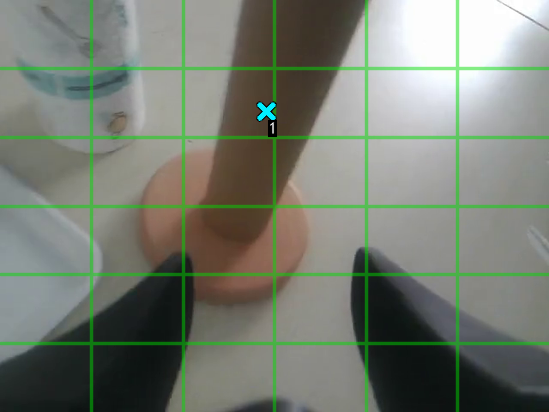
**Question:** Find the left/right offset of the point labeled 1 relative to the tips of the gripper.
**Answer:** Just about 0.5 cm left.

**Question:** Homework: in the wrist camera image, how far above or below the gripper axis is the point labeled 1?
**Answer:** Estimate: 3.6 cm up.

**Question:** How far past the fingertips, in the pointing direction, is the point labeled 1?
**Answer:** About 9.6 cm, forward only.

